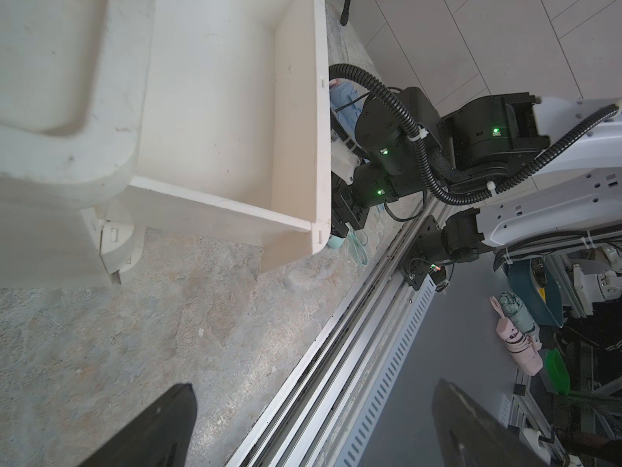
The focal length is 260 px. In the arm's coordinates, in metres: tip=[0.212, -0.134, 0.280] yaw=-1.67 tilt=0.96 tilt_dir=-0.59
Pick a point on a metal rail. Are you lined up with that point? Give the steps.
Metal rail: at (342, 362)
Where the gripper would land if lowered straight down: (186, 357)
Offset right in the image ≈ 0.237 m
Offset up in the image ≈ -0.016 m
Image right, in the arm's axes = (cos(yaw), sin(yaw)) = (cos(-1.67), sin(-1.67)) = (-0.099, -0.995)
Image up, in the arm's axes = (-sin(yaw), cos(yaw)) = (0.995, -0.099)
Move = offset right * image right + offset up * image up = 0.237 * (-0.099, -0.995) + (-0.016) * (0.995, -0.099) = (-0.039, -0.234) m
Goal = tip + move = (0.212, -0.134) + (-0.039, -0.234) = (0.173, -0.368) m
Length of the move = sqrt((-0.039)^2 + (-0.234)^2) = 0.237 m
Lined up (within 0.02 m)? 0.237 >= 0.02, so no
